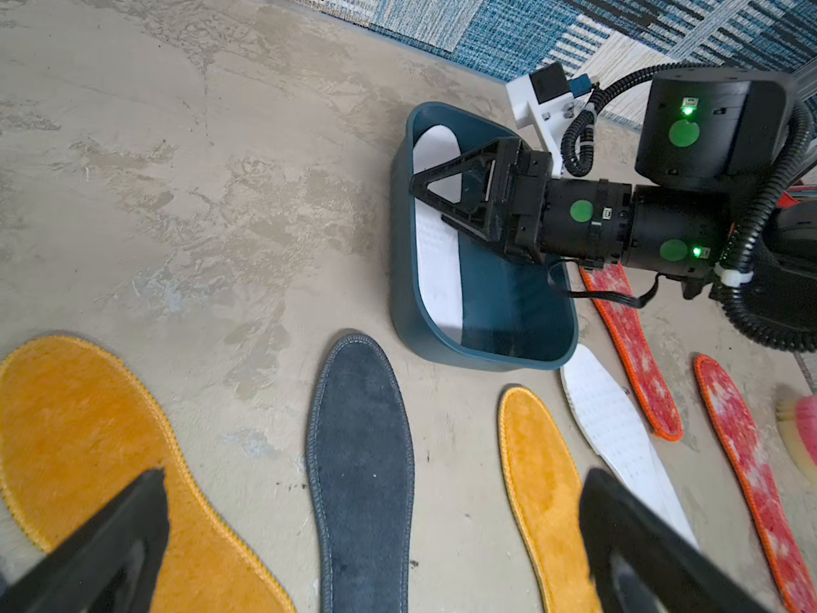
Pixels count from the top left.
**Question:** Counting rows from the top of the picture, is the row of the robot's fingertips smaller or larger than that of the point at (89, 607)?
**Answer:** smaller

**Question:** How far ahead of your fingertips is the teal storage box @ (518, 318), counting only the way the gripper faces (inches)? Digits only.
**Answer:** 11.0

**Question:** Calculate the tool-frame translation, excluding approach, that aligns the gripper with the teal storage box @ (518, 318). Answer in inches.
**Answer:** 5.5 right, 6.2 down

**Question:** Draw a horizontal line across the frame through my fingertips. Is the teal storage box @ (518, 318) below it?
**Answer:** no

